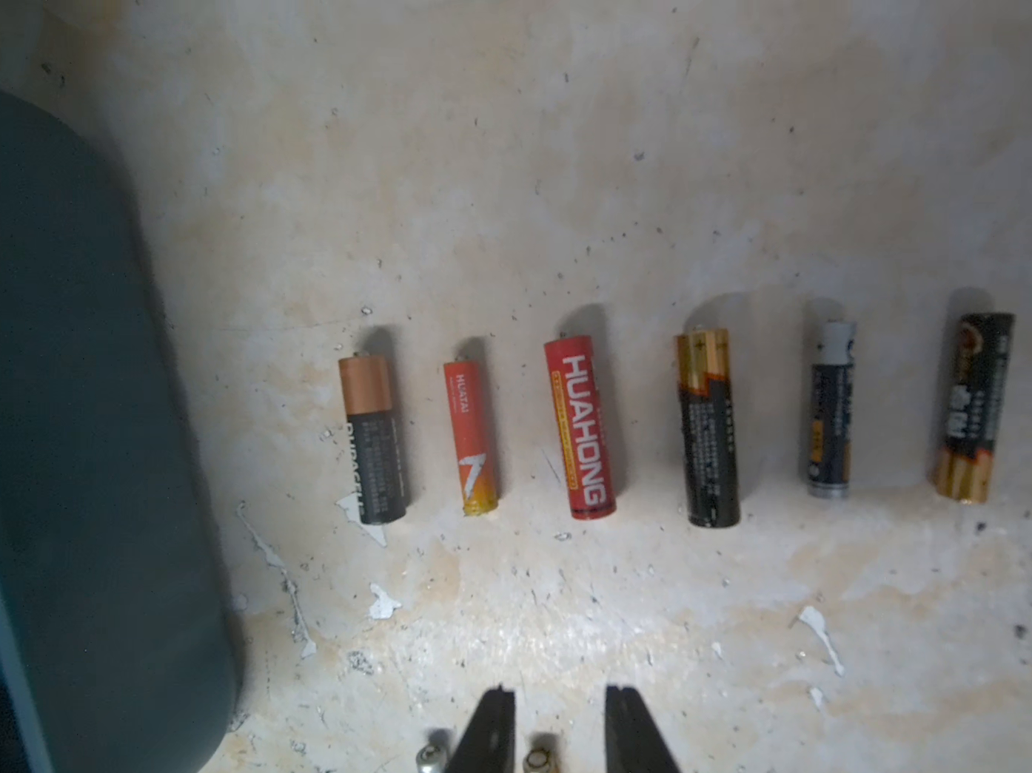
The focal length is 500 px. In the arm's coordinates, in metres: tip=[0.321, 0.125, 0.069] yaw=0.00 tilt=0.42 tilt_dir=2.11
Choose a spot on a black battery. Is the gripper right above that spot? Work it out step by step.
Black battery: at (831, 386)
Spot straight below the gripper: (596, 592)
Offset right in the image ≈ 0.059 m
Offset up in the image ≈ 0.060 m
Image right, in the arm's axes = (cos(yaw), sin(yaw)) = (cos(0.00), sin(0.00)) = (1.000, 0.000)
Image up, in the arm's axes = (-sin(yaw), cos(yaw)) = (0.000, 1.000)
Move = offset right × image right + offset up × image up = 0.059 × (1.000, 0.000) + 0.060 × (0.000, 1.000) = (0.059, 0.060) m
Goal = tip + move = (0.321, 0.125) + (0.059, 0.060) = (0.380, 0.185) m
Distance to move = √(0.059² + 0.060²) = 0.084 m
Lined up (within 0.02 m)? 0.084 ≥ 0.02, so no
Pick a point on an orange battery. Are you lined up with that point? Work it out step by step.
Orange battery: at (460, 374)
Spot straight below the gripper: (596, 592)
Offset right in the image ≈ -0.039 m
Offset up in the image ≈ 0.062 m
Image right, in the arm's axes = (cos(yaw), sin(yaw)) = (cos(0.00), sin(0.00)) = (1.000, 0.000)
Image up, in the arm's axes = (-sin(yaw), cos(yaw)) = (0.000, 1.000)
Move = offset right × image right + offset up × image up = -0.039 × (1.000, 0.000) + 0.062 × (0.000, 1.000) = (-0.039, 0.062) m
Goal = tip + move = (0.321, 0.125) + (-0.039, 0.062) = (0.282, 0.187) m
Distance to move = √((-0.039)² + 0.062²) = 0.073 m
Lined up (within 0.02 m)? 0.073 ≥ 0.02, so no
